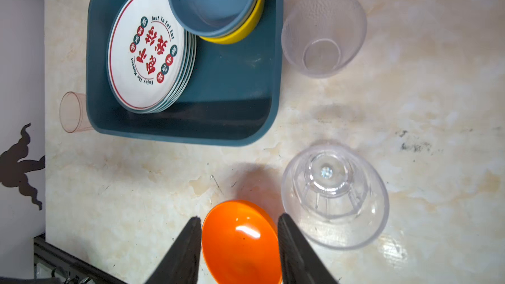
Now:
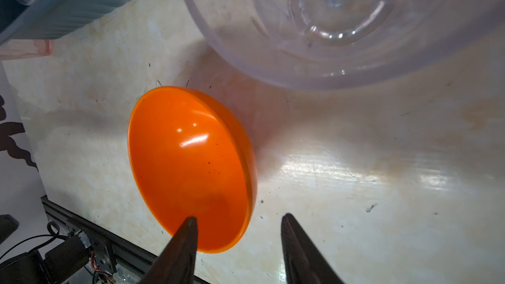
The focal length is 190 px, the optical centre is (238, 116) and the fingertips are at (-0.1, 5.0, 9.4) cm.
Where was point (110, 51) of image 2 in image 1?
[176, 145]
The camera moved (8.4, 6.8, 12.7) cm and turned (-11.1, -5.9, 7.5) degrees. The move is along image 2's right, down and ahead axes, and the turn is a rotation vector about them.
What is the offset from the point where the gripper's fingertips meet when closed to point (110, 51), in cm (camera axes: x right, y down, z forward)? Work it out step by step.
Match in image 1: (176, 145)
Lens distortion: small
Without the rotation = (176, 145) rotated by (11.1, 5.9, -7.5) degrees = (199, 114)
Parallax in x = 199 - 110 = 89 px
Pixels from centre = 199 - 238 = -39 px
Depth = (focal length * move right - pixels from centre * move ahead) / parallax = (190 * 8.4 - (-39) * 12.7) / 89 = (1596 - (-495.3)) / 89 = 2091.3 / 89 = 23.5 cm
Right of the camera ~ -15.8 cm
Down from the camera ~ -7.6 cm
From the fingertips = (right, down, depth) - fingertips = (-15.8, -7.6, 23.5) - (-0.1, 5.0, 9.4) = (-15.7, -12.6, 14.1) cm
Between the fingers? no
